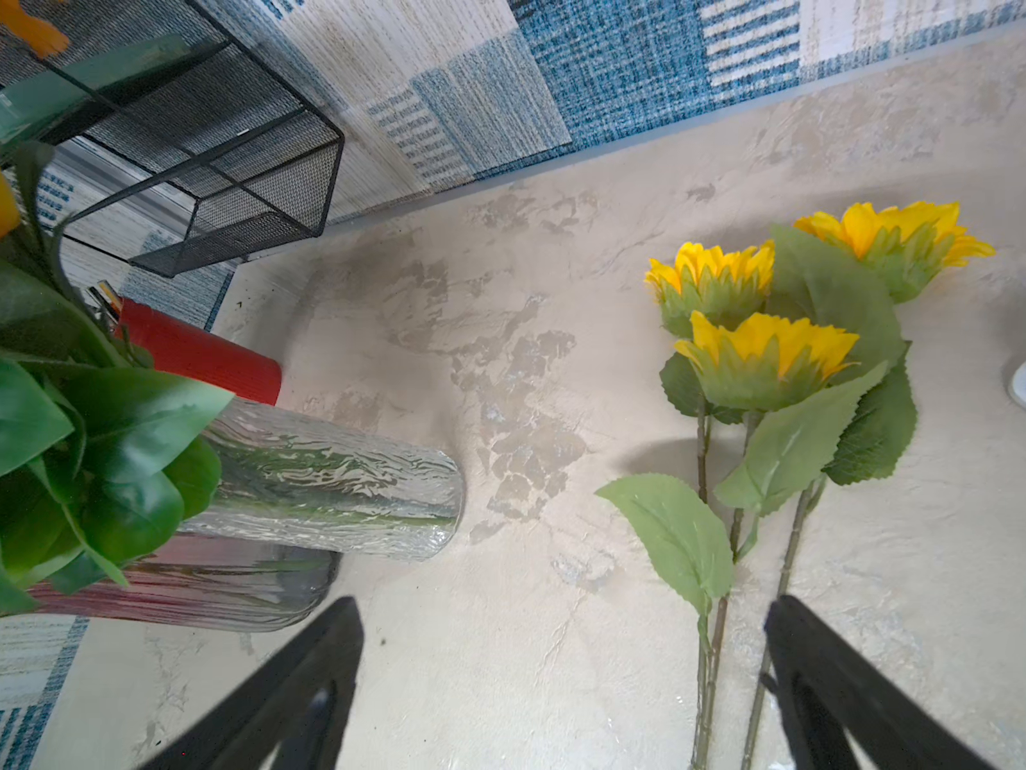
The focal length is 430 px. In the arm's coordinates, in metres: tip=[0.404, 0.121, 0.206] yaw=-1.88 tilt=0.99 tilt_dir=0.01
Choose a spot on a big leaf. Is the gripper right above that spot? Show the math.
Big leaf: at (680, 530)
Spot straight below the gripper: (702, 618)
Error right in the image: about -0.006 m
Error up in the image: about 0.041 m
Image right, in the arm's axes = (cos(yaw), sin(yaw)) = (cos(-1.88), sin(-1.88)) = (-0.304, -0.953)
Image up, in the arm's axes = (-sin(yaw), cos(yaw)) = (0.953, -0.304)
Move = error right * image right + error up * image up = -0.006 * (-0.304, -0.953) + 0.041 * (0.953, -0.304) = (0.041, -0.007) m
Target = tip + move = (0.404, 0.121) + (0.041, -0.007) = (0.445, 0.114) m
Distance to move = sqrt(0.041^2 + (-0.007)^2) = 0.042 m
Lined up (within 0.02 m)? 0.042 >= 0.02, so no
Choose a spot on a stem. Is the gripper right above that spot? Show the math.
Stem: at (808, 498)
Spot straight below the gripper: (702, 618)
Error right in the image: about 0.063 m
Error up in the image: about 0.057 m
Image right, in the arm's axes = (cos(yaw), sin(yaw)) = (cos(-1.88), sin(-1.88)) = (-0.304, -0.953)
Image up, in the arm's axes = (-sin(yaw), cos(yaw)) = (0.953, -0.304)
Move = error right * image right + error up * image up = 0.063 * (-0.304, -0.953) + 0.057 * (0.953, -0.304) = (0.035, -0.077) m
Target = tip + move = (0.404, 0.121) + (0.035, -0.077) = (0.439, 0.044) m
Distance to move = sqrt(0.035^2 + (-0.077)^2) = 0.085 m
Lined up (within 0.02 m)? 0.085 >= 0.02, so no
